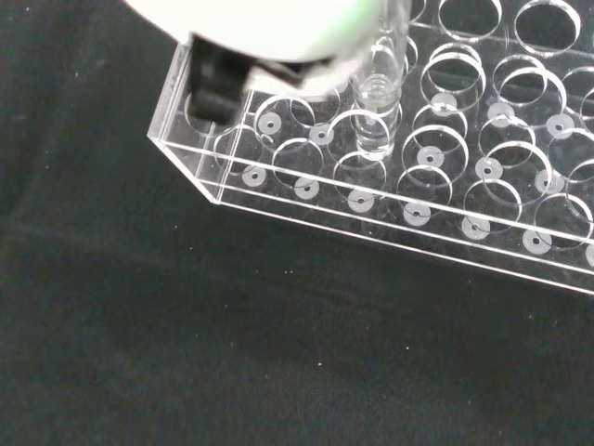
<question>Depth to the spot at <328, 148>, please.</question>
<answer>24.7 centimetres</answer>
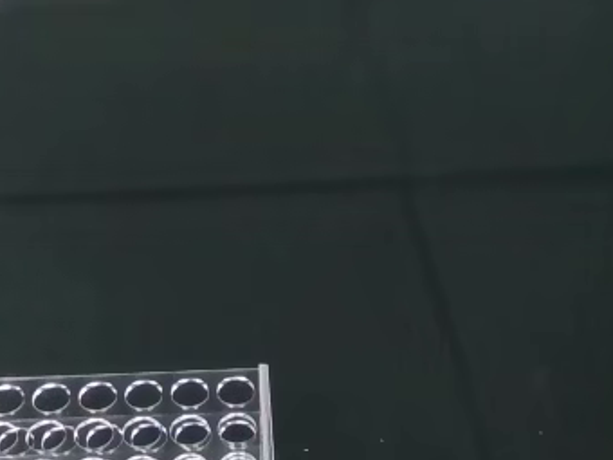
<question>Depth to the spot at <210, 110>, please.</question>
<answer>88.4 centimetres</answer>
